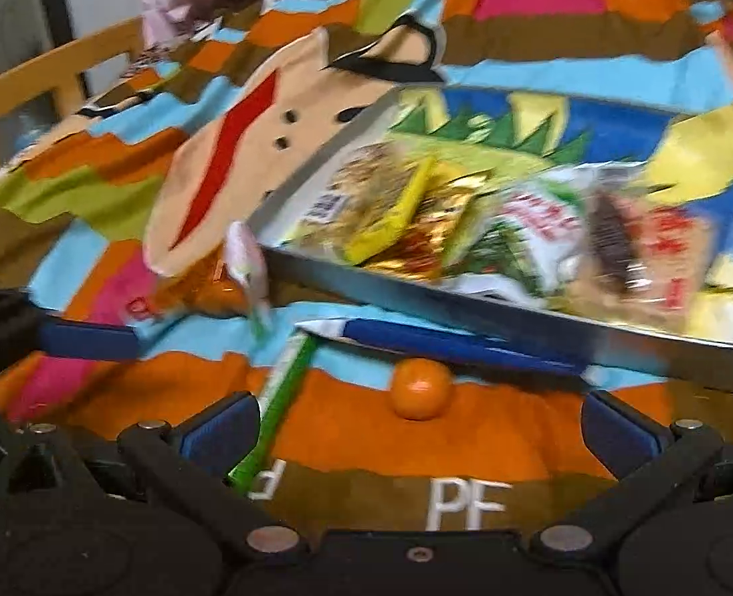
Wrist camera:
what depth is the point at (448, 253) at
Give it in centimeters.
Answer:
Roughly 30.8 cm.
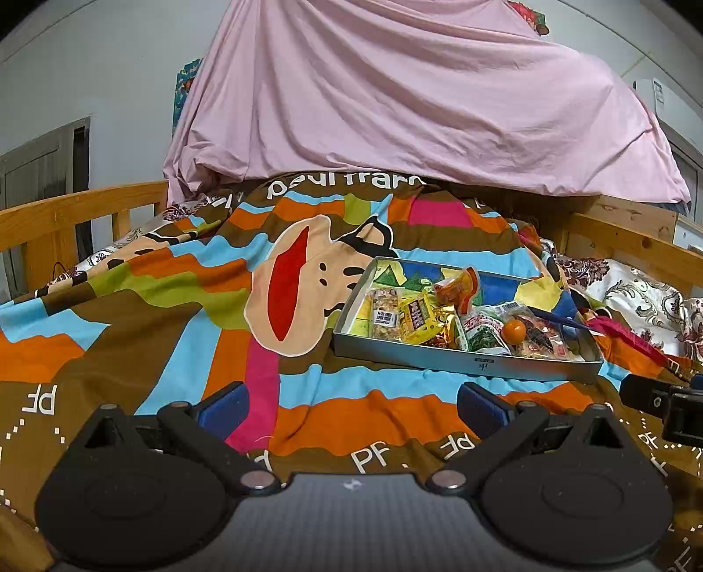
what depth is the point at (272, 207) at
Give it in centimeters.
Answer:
Roughly 63.2 cm.
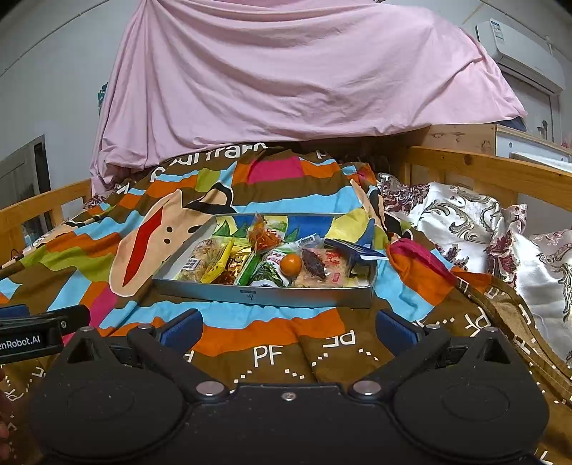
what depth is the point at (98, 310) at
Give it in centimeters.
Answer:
Roughly 32.5 cm.
